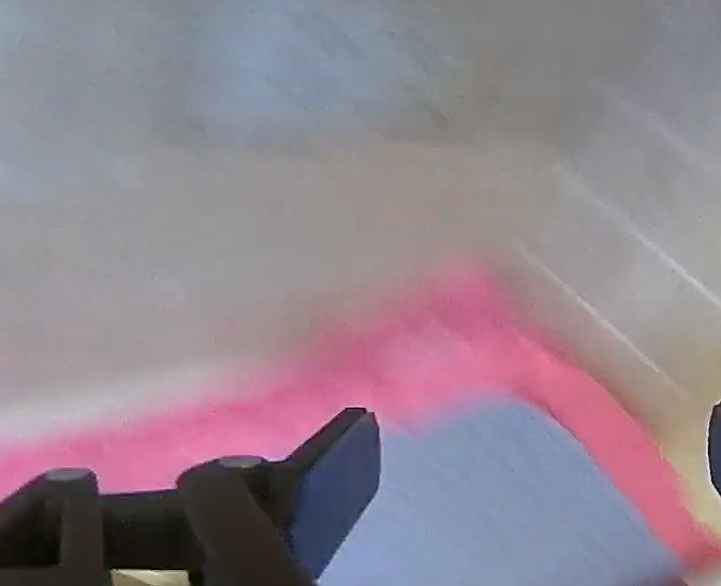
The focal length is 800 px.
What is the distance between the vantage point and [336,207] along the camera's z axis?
0.474 meters

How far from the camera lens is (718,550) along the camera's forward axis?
0.545 metres

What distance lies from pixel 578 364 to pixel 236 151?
0.355 meters

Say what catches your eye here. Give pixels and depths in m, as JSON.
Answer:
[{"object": "mat", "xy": [467, 507], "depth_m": 0.531}]

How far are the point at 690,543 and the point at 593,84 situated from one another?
348mm

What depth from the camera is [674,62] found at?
0.538 m

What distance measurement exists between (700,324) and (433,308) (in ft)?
0.655

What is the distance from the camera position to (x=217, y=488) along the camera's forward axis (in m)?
0.098

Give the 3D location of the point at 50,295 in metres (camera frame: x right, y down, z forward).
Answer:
(-0.162, 0.004, 0.395)

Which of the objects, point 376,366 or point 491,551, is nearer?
point 491,551

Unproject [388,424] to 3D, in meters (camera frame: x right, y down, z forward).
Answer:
(0.018, 0.092, 0.560)

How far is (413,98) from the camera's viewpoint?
44.5 centimetres

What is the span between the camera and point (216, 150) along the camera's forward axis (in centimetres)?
39.5

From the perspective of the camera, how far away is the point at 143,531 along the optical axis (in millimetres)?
95

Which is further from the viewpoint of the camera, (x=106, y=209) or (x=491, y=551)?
(x=491, y=551)

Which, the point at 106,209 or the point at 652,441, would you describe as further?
the point at 652,441

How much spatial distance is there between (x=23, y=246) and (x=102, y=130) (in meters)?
0.070

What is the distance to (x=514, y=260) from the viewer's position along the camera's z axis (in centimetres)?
62.9
